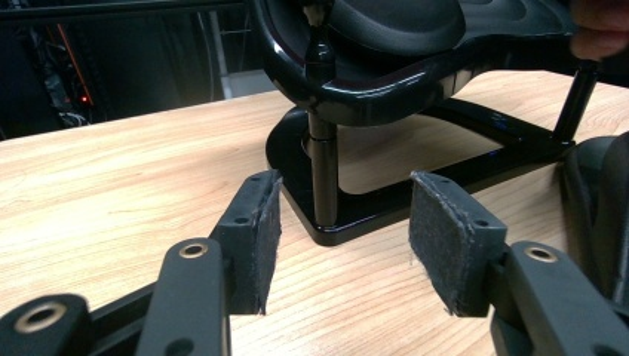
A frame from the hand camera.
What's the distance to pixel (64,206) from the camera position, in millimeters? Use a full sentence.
The camera is separated from pixel (64,206) by 272 mm.
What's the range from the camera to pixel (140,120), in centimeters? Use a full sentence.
The distance from the camera to pixel (140,120) is 43.3 cm.
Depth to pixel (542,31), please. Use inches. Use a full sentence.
The depth of pixel (542,31) is 8.5 in.
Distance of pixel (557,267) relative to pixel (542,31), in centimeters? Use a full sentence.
Pixel (557,267) lies at a distance from pixel (542,31) of about 22.2 cm.
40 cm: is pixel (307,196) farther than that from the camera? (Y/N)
N
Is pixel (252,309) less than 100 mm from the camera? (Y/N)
Y
